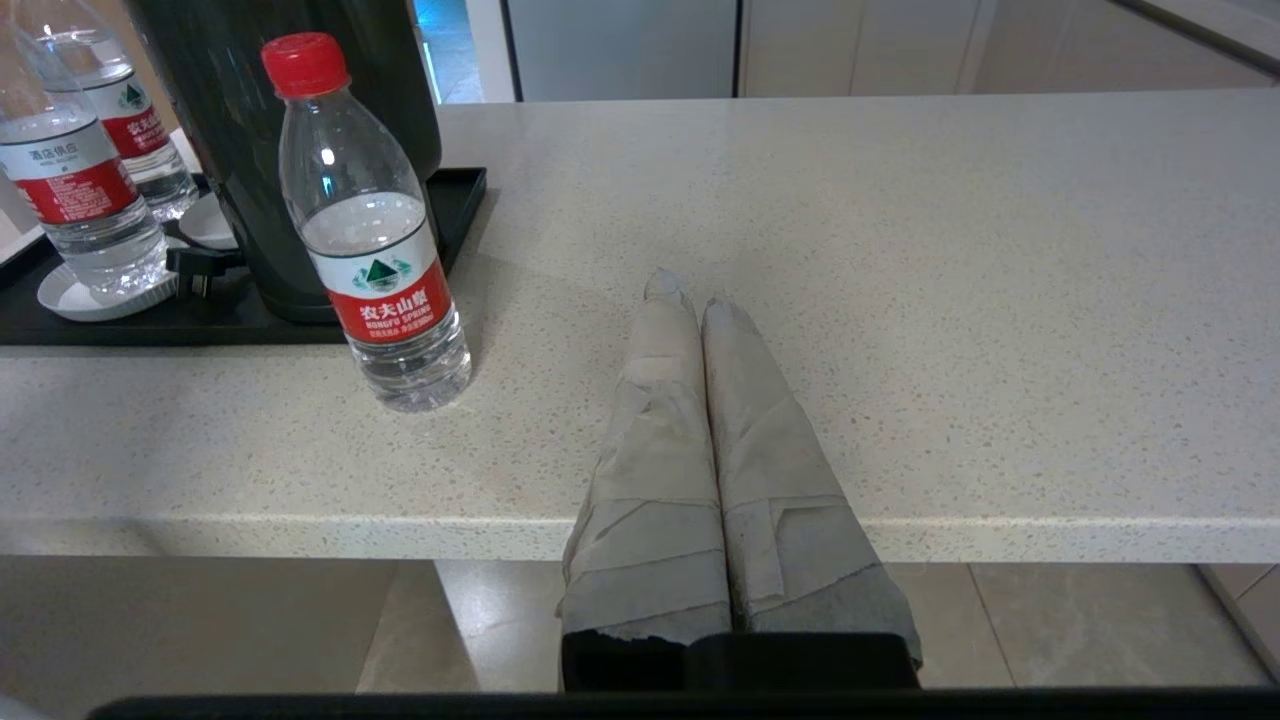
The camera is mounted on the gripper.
(1) Width of the bottle @ (348,181) please. No need to be exact.
Solution: approximately 0.06 metres
(2) Estimate how far from the lens the bottle @ (348,181) is. No need to be exact.
Solution: approximately 0.29 metres
(3) Whats the length of the bottle @ (348,181)
No need to be exact.
Solution: approximately 0.20 metres
(4) How far back from the lens is the white dish @ (64,296)? No need to be exact.
Solution: approximately 0.48 metres
